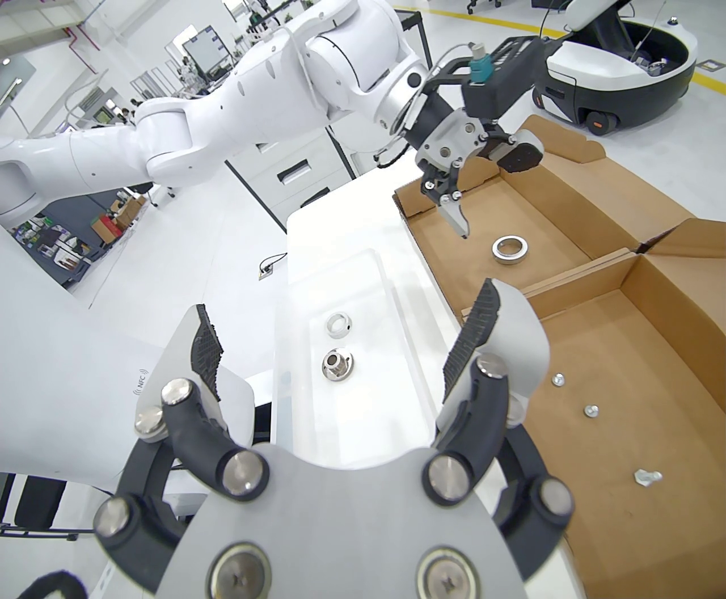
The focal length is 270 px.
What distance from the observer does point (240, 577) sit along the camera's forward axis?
42mm

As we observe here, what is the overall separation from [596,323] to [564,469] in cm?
18.0

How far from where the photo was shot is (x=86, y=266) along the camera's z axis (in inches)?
145.53

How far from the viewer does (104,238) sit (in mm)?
3681

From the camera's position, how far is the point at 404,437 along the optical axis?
1.150 feet

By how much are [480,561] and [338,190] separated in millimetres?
819

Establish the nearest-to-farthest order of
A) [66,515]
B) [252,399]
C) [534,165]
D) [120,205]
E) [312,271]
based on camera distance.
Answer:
[534,165] < [252,399] < [312,271] < [66,515] < [120,205]

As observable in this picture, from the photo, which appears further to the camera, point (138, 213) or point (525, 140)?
point (138, 213)

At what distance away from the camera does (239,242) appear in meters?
2.387

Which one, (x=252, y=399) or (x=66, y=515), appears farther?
(x=66, y=515)

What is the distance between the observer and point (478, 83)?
201mm

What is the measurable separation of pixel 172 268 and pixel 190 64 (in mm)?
3847

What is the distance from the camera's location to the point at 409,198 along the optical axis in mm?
551

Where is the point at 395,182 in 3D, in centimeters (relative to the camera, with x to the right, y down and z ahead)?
(11.5, -27.0, 68.1)

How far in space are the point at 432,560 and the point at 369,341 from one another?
1.366 feet

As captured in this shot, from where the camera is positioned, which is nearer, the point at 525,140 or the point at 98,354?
the point at 525,140

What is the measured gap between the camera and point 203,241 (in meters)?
2.726

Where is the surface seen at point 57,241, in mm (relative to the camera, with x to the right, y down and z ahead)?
(-3858, -639, 3439)

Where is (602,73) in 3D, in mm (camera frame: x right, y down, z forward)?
(1180, -999, 1107)

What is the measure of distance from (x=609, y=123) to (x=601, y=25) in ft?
1.646

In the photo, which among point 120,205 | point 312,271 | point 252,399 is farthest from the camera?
point 120,205

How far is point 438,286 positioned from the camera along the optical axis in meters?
0.454
